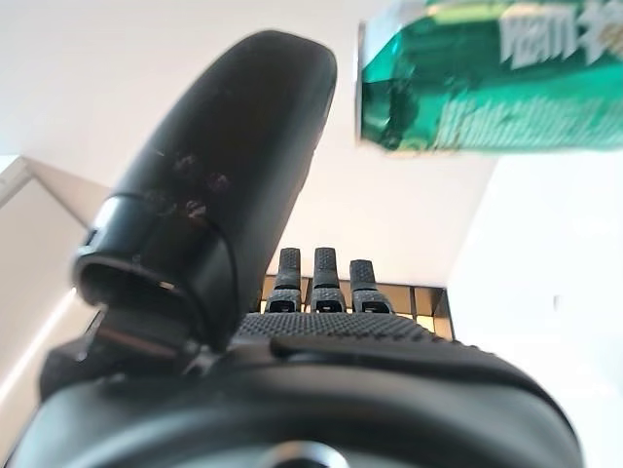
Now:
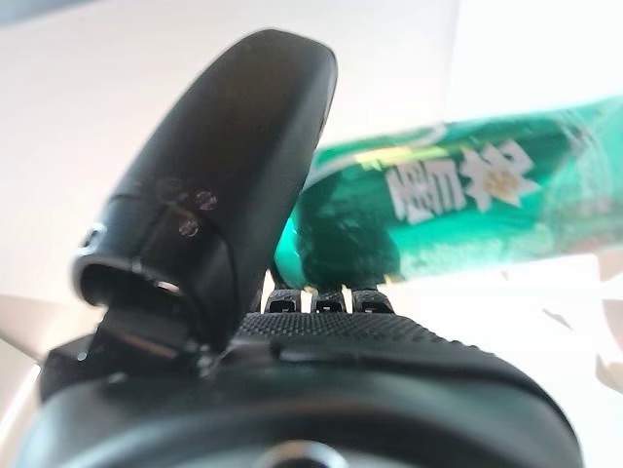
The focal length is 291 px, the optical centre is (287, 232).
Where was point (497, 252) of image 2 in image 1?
[592, 115]
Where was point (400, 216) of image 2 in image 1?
[504, 58]
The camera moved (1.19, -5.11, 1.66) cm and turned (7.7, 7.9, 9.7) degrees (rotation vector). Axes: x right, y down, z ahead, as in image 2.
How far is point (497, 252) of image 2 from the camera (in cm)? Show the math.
In image 1: (592, 115)
Lens distortion: small
Without the rotation = (592, 115) rotated by (-7.7, -7.9, -9.7) degrees = (490, 130)
Shift in y = 130 - 252 = -122 px
Pixels from centre = 130 - 232 = -102 px
Depth = (focal length · move down - pixels from centre · move ahead) / shift = (291 · (-5.11) - (-102) · 1.66) / (-122) = (-1487.01 - (-169.32)) / (-122) = -1317.69 / (-122) = 10.8 cm
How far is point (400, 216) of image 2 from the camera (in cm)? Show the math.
In image 1: (504, 58)
Lens distortion: small
Without the rotation = (504, 58) rotated by (-7.7, -7.9, -9.7) degrees = (411, 93)
Shift in y = 93 - 216 = -123 px
Pixels from centre = 93 - 232 = -139 px
Depth = (focal length · move down - pixels from centre · move ahead) / shift = (291 · (-5.11) - (-139) · 1.66) / (-123) = (-1487.01 - (-230.74)) / (-123) = -1256.27 / (-123) = 10.2 cm
